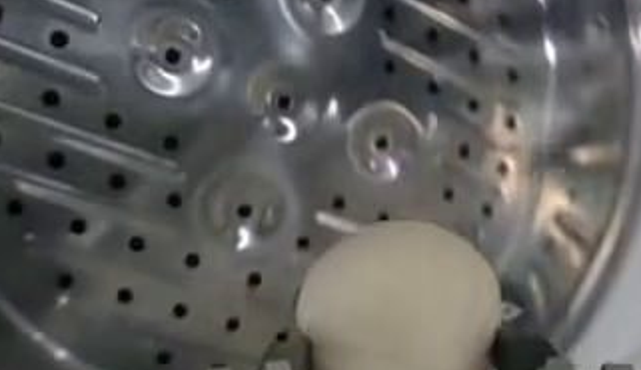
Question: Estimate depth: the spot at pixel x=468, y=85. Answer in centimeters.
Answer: The estimated depth of the spot at pixel x=468, y=85 from the camera is 32.1 centimeters.

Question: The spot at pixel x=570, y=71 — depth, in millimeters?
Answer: The spot at pixel x=570, y=71 has a depth from the camera of 320 millimeters.

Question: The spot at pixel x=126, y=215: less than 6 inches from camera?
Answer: Nope

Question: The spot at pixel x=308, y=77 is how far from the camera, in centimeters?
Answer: The spot at pixel x=308, y=77 appears at a camera distance of 30.1 centimeters.

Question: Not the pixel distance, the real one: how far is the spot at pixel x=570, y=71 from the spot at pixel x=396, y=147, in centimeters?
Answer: The Euclidean distance from the spot at pixel x=570, y=71 to the spot at pixel x=396, y=147 measures 9.6 centimeters.

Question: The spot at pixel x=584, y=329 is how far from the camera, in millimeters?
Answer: Seen from the camera, the spot at pixel x=584, y=329 lies at a depth of 284 millimeters.

